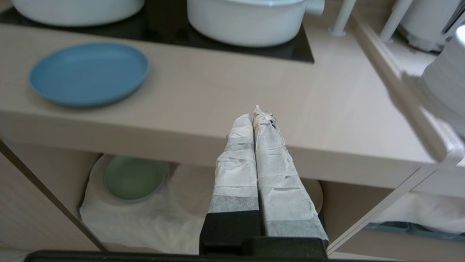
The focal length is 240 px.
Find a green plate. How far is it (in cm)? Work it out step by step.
Pixel: (134, 175)
Opposite edges: (104, 175), (161, 183)
Size in the image = √((161 - 104)² + (183 - 175)²) = 58 px
Actual size ≈ 18.8 cm
Distance from the camera = focal length × actual size / size in the image = 240 × 18.8 / 58 = 77.8 cm
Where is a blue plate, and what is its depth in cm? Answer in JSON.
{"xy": [88, 75], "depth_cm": 43.8}
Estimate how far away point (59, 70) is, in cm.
43.9
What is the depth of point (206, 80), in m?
0.462
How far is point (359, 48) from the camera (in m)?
0.623
